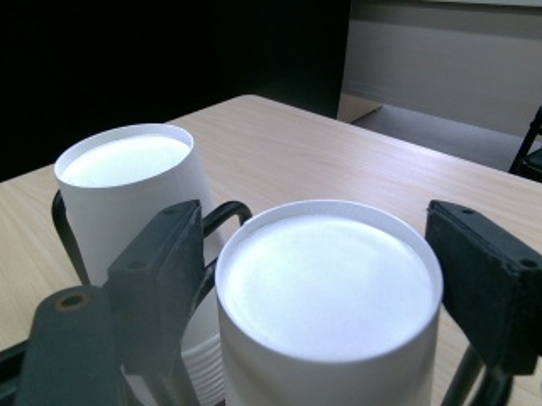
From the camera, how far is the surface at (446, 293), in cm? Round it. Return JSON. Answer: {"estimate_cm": 9}
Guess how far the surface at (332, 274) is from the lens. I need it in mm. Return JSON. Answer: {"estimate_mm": 81}
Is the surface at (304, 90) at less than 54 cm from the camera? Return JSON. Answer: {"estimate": false}
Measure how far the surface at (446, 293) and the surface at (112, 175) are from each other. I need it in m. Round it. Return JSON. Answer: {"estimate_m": 0.11}
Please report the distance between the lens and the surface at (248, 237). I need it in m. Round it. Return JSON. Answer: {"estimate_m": 0.09}
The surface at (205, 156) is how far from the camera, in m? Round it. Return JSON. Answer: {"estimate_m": 0.47}
